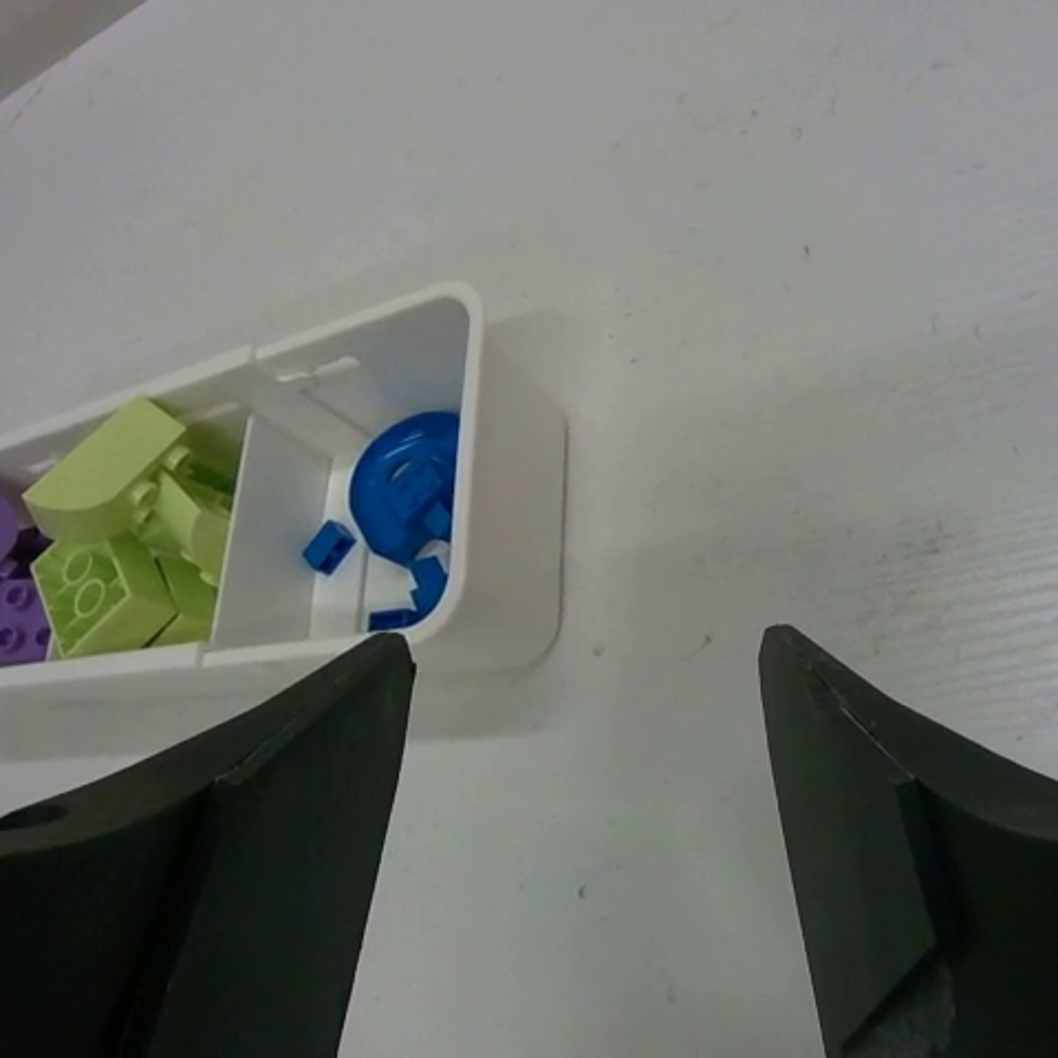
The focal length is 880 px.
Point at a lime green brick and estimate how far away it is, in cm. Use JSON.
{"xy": [104, 594], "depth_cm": 28.2}
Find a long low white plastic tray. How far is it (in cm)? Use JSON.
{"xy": [305, 402], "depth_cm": 28.2}
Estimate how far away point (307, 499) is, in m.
0.302
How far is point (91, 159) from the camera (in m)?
0.511
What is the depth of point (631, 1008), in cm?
21.0
